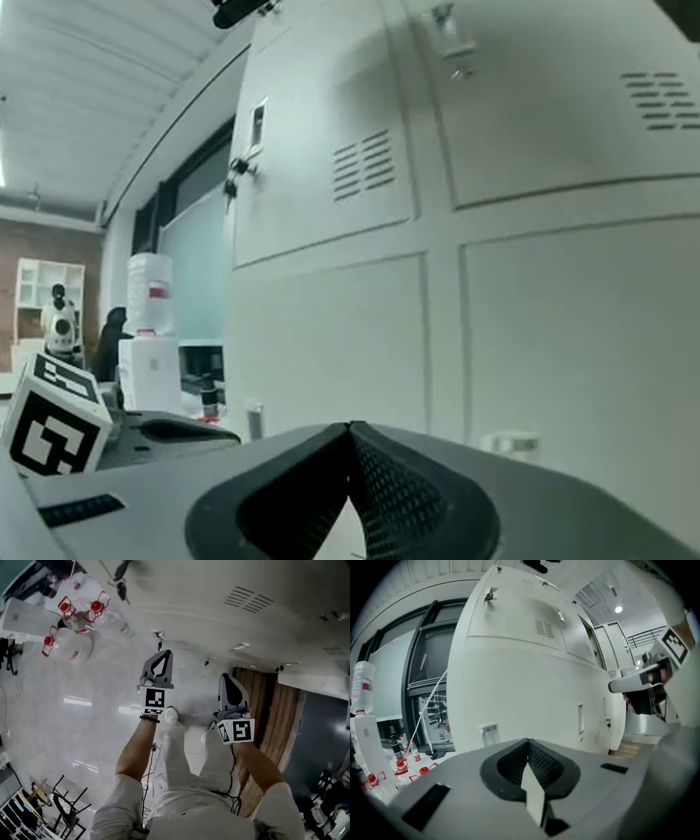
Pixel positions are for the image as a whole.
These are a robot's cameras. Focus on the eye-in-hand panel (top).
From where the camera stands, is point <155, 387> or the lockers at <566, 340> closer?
The lockers at <566, 340>
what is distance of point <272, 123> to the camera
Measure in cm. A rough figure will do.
Around 35cm
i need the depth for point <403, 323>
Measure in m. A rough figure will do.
Around 0.22m
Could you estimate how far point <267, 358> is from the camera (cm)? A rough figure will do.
Around 30cm
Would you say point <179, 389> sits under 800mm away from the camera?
No
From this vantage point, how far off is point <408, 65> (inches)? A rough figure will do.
Around 9in
